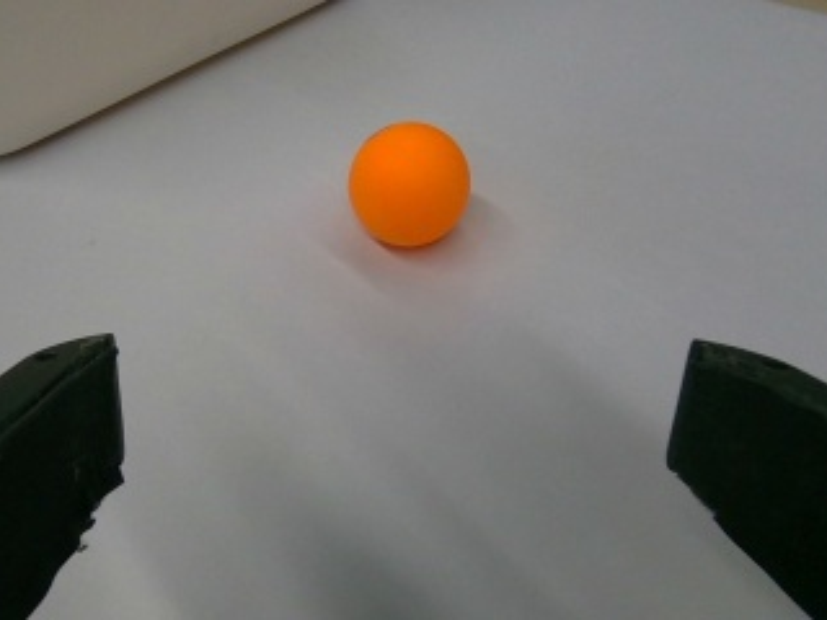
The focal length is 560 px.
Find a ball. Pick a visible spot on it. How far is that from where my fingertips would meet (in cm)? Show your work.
Where the fingertips would meet: pixel (382, 342), depth ~ 11.2 cm
Ball: pixel (409, 184), depth ~ 17.3 cm
Forward = object depth - fingertip depth = 17.3 - 11.2 = 6.1 cm
Right of the fingertips ~ 1.3 cm
Down from the fingertips ~ -4.5 cm
Straight-line distance = sqrt(forward**2 + right**2 + down**2) = sqrt(6.1**2 + 1.3**2 + (-4.5)**2) = 7.7 cm
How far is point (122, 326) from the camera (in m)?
0.187
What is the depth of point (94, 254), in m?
0.210
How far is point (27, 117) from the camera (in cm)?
23.7
